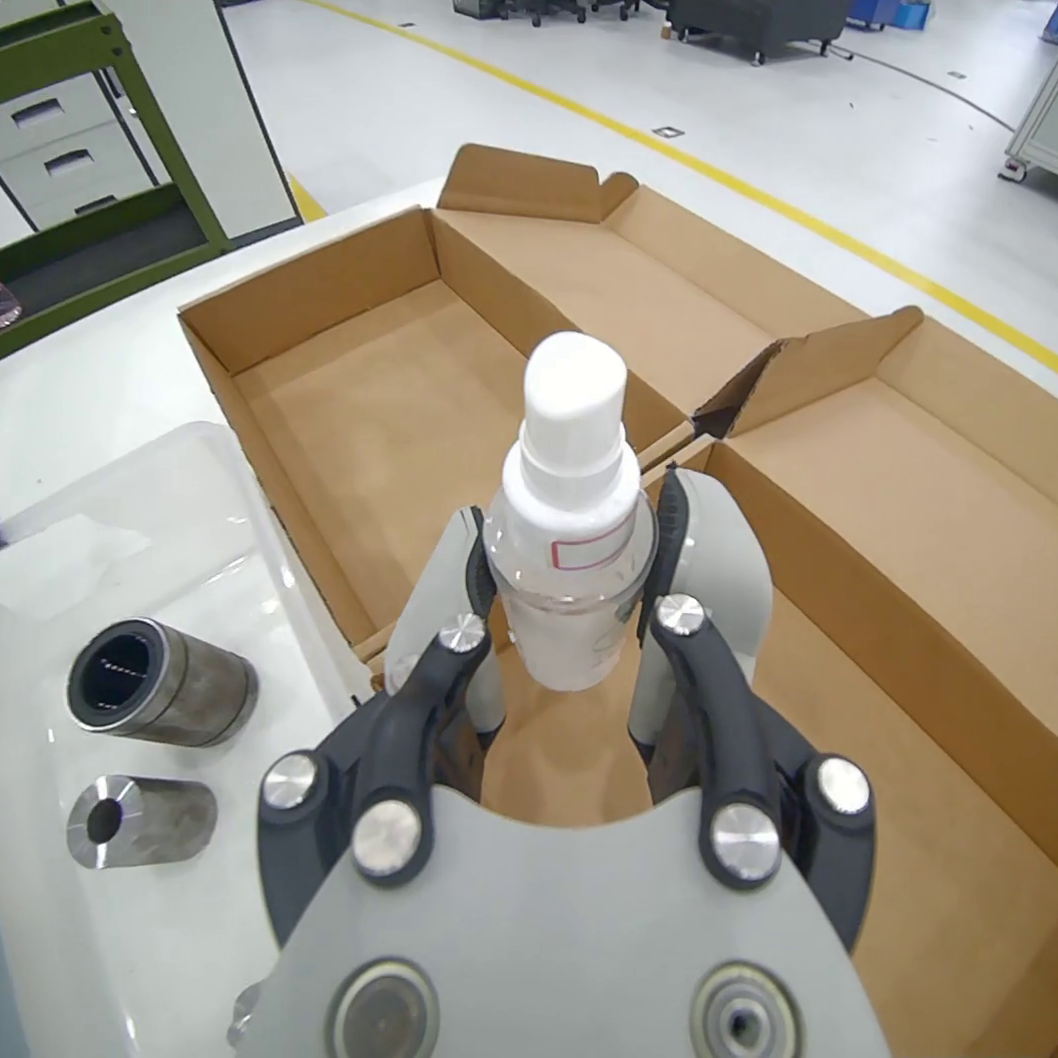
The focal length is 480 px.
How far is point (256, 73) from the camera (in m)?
2.570
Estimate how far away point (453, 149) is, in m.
1.935
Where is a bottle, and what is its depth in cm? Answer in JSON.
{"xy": [574, 471], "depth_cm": 8.0}
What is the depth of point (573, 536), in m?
0.087
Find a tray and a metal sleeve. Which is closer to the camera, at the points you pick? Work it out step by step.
Tray: at (198, 433), depth ≈ 23.1 cm
Metal sleeve: at (164, 682), depth ≈ 19.8 cm
Depths: 19.8 < 23.1
Closer: metal sleeve
